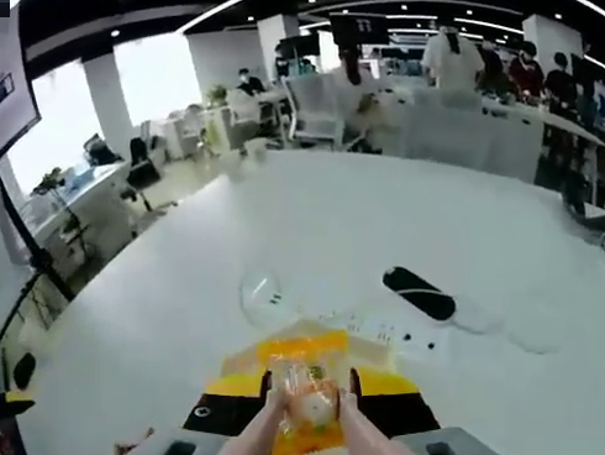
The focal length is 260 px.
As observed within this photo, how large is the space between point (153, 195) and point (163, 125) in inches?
65.90

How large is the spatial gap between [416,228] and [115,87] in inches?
207.54

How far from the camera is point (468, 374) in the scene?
9.02 inches

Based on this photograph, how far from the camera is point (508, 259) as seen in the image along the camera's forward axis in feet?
1.173

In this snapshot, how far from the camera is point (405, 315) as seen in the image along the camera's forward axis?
31.9 cm

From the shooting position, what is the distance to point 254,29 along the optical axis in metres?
5.220

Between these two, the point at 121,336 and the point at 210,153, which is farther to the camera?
the point at 210,153

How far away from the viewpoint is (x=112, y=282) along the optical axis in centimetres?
48.7

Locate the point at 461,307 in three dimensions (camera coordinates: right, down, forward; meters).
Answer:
(0.225, 0.110, 0.309)

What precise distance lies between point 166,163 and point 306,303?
4.901 metres

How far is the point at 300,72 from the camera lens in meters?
3.339

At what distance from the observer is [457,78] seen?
1.595 meters

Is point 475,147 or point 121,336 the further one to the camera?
point 475,147

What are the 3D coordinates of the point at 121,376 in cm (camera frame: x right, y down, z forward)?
(-28.9, 22.5, 28.7)

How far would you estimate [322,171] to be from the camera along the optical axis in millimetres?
746

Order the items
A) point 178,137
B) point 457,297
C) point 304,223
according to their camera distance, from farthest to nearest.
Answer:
1. point 178,137
2. point 304,223
3. point 457,297

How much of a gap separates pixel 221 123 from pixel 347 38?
7.257 ft
